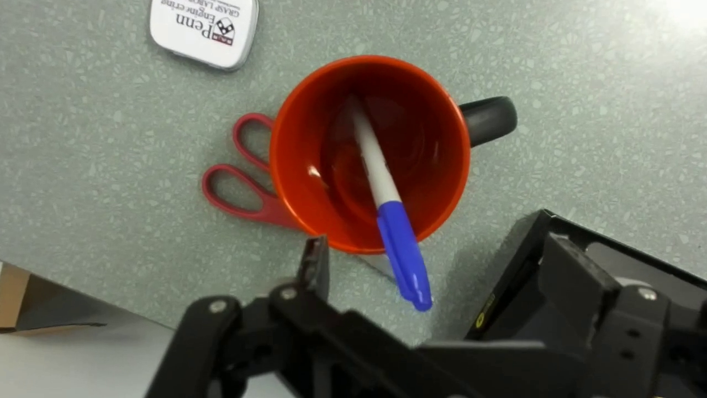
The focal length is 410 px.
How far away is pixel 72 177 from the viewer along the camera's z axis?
0.29 metres

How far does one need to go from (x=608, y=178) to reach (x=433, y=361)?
22.4cm

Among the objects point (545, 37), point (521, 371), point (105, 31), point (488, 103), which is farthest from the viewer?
point (105, 31)

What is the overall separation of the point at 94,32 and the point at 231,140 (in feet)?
0.36

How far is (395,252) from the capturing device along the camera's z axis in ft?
0.55

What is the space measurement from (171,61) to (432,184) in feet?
0.61

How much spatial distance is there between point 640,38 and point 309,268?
0.776 feet

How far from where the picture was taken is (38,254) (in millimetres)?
307

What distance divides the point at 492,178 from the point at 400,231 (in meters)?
0.12

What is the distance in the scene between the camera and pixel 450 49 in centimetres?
24.4

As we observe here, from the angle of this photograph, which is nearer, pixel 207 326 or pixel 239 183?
pixel 207 326

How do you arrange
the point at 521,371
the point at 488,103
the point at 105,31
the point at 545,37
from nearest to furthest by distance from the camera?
the point at 521,371
the point at 488,103
the point at 545,37
the point at 105,31

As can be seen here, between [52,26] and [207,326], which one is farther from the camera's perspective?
[52,26]

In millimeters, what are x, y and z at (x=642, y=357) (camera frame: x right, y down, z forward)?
(58, 32, 82)

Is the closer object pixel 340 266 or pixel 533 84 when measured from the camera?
pixel 533 84

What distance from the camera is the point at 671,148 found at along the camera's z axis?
9.73 inches

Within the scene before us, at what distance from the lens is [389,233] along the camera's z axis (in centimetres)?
17.4

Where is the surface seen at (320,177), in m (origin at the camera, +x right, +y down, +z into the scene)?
(-0.020, -0.014, 0.238)

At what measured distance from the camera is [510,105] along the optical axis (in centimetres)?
19.4

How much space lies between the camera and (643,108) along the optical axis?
243 millimetres

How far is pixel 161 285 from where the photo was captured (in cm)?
30.4

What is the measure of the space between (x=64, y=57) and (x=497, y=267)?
31.9cm

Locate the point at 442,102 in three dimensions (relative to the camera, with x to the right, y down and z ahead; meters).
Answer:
(0.038, -0.042, 0.174)
